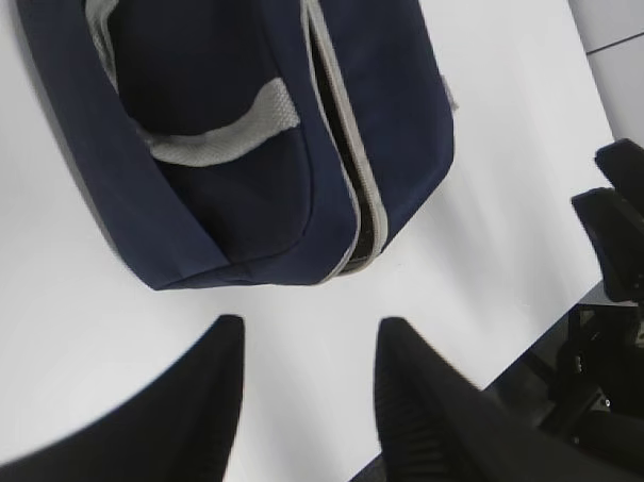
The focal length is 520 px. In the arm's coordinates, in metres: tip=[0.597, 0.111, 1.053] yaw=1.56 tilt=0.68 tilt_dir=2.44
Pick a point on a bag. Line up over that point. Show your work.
Bag: at (258, 140)
Spot straight below the gripper: (122, 330)
Gap right in the image ≈ 0.013 m
Gap up in the image ≈ 0.079 m
Image right, in the arm's axes = (cos(yaw), sin(yaw)) = (cos(1.56), sin(1.56)) = (0.011, 1.000)
Image up, in the arm's axes = (-sin(yaw), cos(yaw)) = (-1.000, 0.011)
Move = gap right × image right + gap up × image up = 0.013 × (0.011, 1.000) + 0.079 × (-1.000, 0.011) = (-0.079, 0.014) m
Target = tip + move = (0.597, 0.111) + (-0.079, 0.014) = (0.518, 0.125) m
Length of the move = √((-0.079)² + 0.014²) = 0.080 m
Lined up to begin with (within 0.02 m)? 0.080 ≥ 0.02, so no
